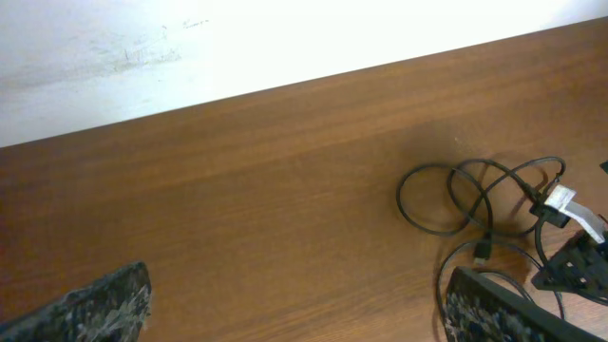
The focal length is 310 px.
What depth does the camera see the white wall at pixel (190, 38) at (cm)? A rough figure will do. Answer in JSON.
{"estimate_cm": 45}
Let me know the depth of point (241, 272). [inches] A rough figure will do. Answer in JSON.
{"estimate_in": 18}
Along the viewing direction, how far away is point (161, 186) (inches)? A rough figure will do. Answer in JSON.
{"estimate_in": 20}
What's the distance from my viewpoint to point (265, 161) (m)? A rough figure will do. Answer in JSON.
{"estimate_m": 0.53}
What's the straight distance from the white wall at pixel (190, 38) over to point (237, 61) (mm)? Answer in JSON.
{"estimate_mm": 84}
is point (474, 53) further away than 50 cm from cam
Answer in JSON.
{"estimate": true}
